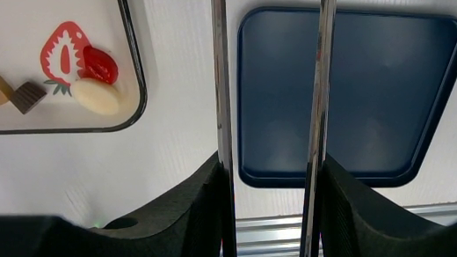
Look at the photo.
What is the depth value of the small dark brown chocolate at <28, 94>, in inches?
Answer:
10.8 inches.
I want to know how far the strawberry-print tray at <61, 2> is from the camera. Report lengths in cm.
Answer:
24.7 centimetres.
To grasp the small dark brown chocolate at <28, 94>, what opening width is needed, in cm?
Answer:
2.4 centimetres.
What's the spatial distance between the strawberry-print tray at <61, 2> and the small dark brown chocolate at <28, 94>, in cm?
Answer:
8.3 centimetres.
